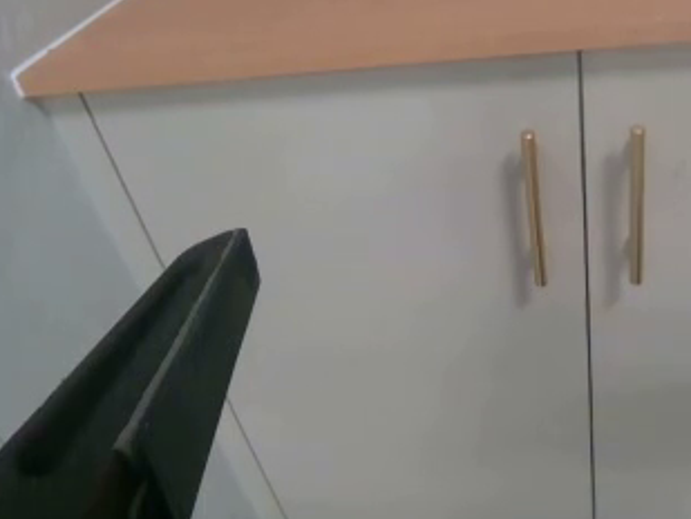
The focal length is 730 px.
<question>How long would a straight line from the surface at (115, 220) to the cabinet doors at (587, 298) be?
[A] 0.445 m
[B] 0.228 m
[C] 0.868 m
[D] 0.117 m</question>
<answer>[A] 0.445 m</answer>
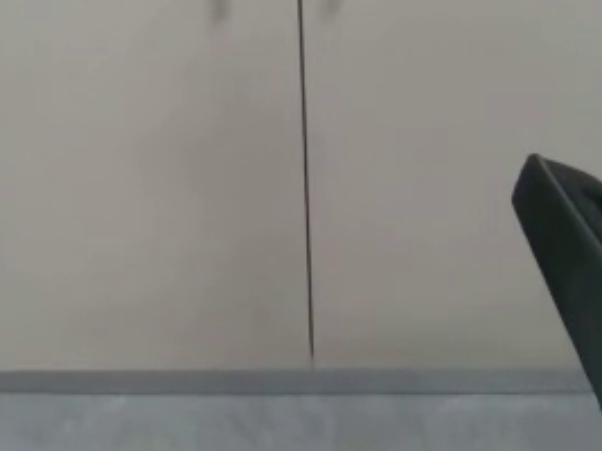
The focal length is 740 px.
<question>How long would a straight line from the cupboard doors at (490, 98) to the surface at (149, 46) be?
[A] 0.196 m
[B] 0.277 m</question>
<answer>[B] 0.277 m</answer>
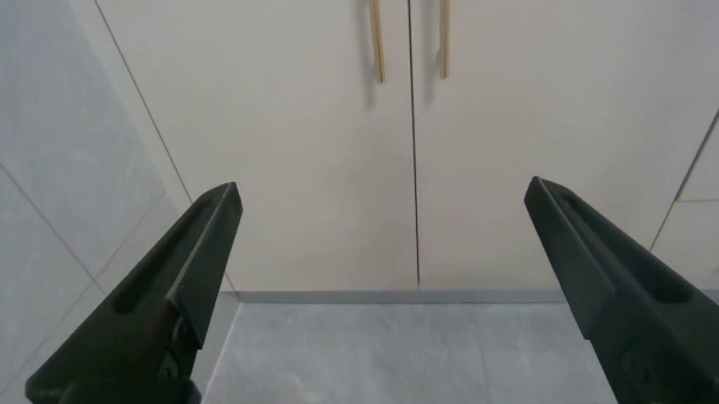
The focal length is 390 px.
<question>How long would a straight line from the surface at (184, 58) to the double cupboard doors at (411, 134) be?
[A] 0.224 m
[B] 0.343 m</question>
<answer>[B] 0.343 m</answer>
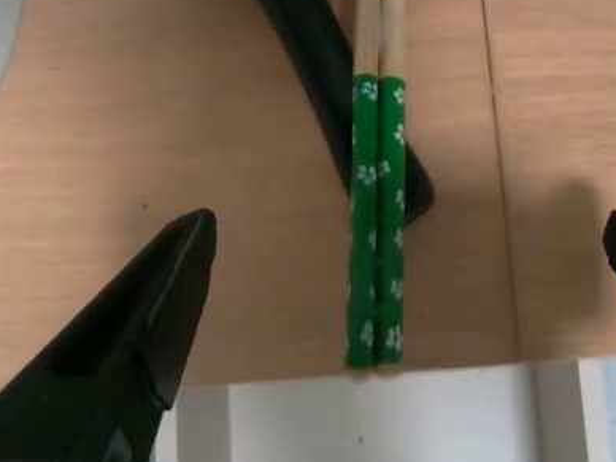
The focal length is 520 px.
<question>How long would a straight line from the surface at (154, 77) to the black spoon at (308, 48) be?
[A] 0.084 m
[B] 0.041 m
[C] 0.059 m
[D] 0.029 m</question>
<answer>[C] 0.059 m</answer>
